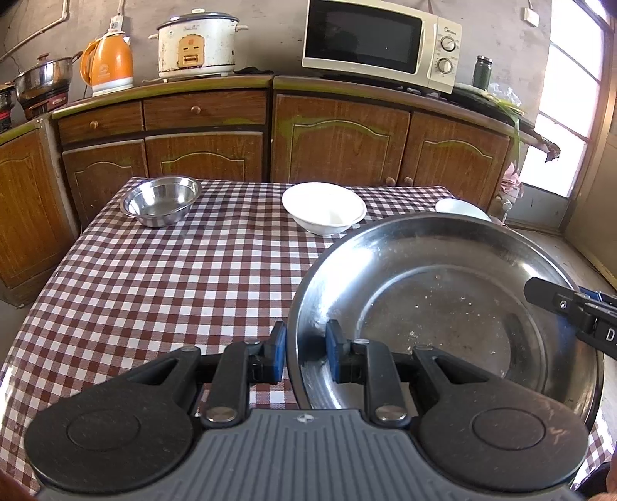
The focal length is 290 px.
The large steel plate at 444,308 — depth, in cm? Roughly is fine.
About 19 cm.
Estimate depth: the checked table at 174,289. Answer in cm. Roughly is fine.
Approximately 39 cm.
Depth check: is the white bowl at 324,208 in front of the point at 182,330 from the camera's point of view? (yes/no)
No.
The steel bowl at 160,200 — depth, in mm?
Around 538 mm.
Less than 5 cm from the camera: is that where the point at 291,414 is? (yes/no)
No.
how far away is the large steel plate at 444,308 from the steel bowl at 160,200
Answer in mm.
Around 560 mm, point to point.
